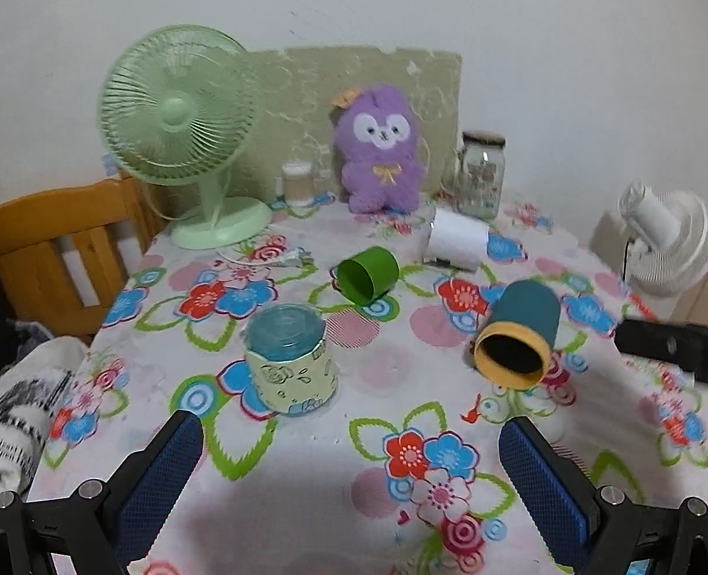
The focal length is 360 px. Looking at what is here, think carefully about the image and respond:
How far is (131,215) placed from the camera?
0.577 meters

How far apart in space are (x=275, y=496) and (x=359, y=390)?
114mm

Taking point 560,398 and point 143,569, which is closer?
point 143,569

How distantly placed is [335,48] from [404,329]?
496 millimetres

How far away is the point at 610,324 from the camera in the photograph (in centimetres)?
34.9

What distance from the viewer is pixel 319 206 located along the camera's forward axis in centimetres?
63.1

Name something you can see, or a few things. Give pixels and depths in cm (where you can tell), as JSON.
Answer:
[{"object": "purple plush toy", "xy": [381, 156], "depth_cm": 54.5}, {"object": "wooden chair", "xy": [35, 278]}, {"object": "glass jar", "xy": [482, 174]}, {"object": "pale floral mug", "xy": [292, 362], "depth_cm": 23.1}, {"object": "white fan", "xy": [668, 237]}, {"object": "white roll", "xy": [456, 241], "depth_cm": 41.3}]

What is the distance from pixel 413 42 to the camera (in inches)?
20.76

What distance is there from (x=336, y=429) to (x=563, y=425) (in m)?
0.190

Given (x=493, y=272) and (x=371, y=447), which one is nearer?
(x=371, y=447)

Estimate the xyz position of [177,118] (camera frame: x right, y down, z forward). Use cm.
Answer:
(-20.8, -20.6, 35.6)

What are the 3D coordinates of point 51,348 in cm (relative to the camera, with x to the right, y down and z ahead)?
(-56.1, 10.2, 48.0)

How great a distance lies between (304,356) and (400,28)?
0.590 meters

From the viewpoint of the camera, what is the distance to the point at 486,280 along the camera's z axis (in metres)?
0.425

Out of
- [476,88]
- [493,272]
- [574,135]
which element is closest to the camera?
[493,272]

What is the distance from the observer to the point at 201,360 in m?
0.317

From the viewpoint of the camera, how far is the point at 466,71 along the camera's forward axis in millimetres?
565

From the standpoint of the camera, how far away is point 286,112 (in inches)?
22.65
